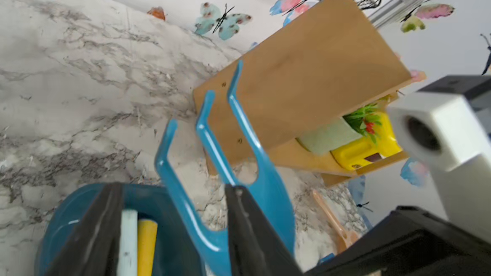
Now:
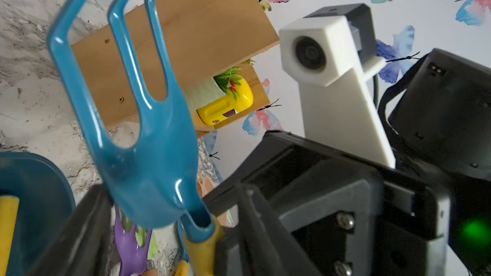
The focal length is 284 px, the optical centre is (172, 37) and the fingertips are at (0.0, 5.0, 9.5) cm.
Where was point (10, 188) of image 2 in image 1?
[151, 214]
